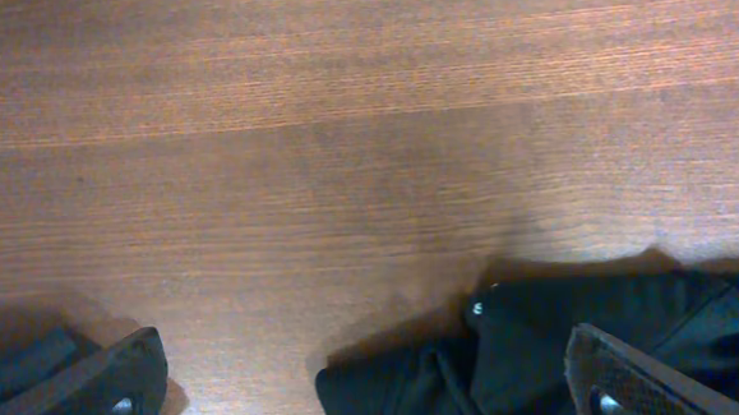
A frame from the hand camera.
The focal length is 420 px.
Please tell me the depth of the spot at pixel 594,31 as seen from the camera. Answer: The spot at pixel 594,31 sits about 28.3 centimetres away.
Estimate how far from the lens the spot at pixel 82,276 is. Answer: Somewhere near 30.1 centimetres.
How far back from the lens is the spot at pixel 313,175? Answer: Approximately 29.3 centimetres.
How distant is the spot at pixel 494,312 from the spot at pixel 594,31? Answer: It's about 20.4 centimetres.
